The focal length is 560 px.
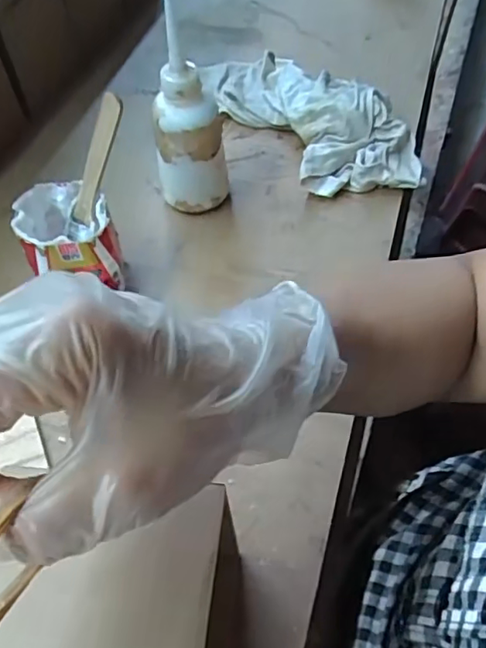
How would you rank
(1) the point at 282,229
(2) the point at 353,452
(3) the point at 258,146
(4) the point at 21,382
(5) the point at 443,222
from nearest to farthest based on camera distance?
(4) the point at 21,382 → (2) the point at 353,452 → (1) the point at 282,229 → (3) the point at 258,146 → (5) the point at 443,222

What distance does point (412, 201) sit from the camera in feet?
1.831

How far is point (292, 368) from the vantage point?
0.665 ft

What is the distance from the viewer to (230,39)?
71.9 cm

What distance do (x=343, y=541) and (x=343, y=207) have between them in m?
0.299

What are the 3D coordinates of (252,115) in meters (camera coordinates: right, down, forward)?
(0.010, -0.210, 0.606)

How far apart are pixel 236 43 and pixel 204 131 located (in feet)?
0.976

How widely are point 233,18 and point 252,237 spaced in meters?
0.395

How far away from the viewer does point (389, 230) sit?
0.515 metres

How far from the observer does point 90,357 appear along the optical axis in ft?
0.472

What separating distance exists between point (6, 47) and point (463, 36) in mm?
529

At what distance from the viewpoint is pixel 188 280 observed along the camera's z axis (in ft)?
1.580

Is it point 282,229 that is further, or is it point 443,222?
point 443,222

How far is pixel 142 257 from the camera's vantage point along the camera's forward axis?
0.507 meters

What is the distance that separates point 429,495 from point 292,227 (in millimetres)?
258

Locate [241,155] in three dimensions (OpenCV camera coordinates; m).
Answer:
(-0.002, -0.167, 0.590)

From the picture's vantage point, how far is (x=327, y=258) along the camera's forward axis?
0.492 m

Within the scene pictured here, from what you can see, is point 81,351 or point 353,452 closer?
point 81,351

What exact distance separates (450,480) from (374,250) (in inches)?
8.00

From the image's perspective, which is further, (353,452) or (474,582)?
(353,452)

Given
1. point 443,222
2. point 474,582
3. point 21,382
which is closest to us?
point 21,382

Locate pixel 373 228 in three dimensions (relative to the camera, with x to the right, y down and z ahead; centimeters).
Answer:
(11.7, -8.4, 51.9)

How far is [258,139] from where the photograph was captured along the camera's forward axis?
601mm
